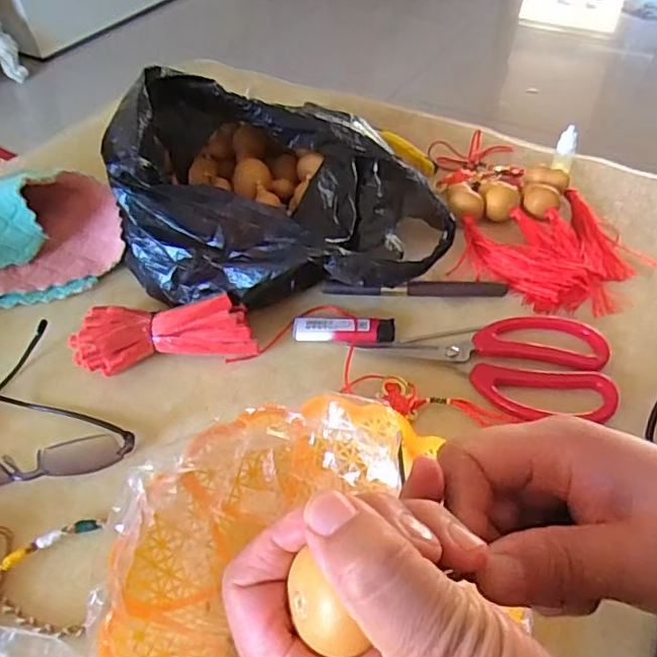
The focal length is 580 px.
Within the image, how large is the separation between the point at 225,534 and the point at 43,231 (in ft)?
1.059

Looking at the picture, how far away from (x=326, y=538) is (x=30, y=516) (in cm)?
29.9

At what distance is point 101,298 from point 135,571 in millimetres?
270

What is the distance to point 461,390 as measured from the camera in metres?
0.425

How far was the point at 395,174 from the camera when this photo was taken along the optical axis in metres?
0.556

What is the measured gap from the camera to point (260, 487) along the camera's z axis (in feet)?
1.190

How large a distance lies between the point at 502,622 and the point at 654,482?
0.087 metres

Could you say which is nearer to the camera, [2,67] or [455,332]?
[455,332]

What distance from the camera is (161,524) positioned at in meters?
0.332

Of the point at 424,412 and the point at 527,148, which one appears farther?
the point at 527,148

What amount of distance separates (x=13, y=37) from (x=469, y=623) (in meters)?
2.279

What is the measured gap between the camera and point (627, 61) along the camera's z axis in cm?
205.6

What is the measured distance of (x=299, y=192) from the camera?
526mm

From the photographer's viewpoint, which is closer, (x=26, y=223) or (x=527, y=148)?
(x=26, y=223)

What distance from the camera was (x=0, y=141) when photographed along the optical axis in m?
1.931

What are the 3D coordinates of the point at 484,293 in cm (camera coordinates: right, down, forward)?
(13.1, -3.0, 48.8)

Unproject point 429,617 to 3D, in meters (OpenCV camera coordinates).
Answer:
(0.025, 0.072, 0.144)

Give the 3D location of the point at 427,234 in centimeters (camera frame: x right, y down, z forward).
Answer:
(9.2, -8.8, 54.1)

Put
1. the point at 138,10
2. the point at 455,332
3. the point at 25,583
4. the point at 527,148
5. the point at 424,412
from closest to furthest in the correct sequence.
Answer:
1. the point at 25,583
2. the point at 424,412
3. the point at 455,332
4. the point at 527,148
5. the point at 138,10

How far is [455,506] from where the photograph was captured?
8.20 inches

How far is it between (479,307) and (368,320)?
97mm

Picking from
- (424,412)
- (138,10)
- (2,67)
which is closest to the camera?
(424,412)

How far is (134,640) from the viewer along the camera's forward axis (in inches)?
11.35
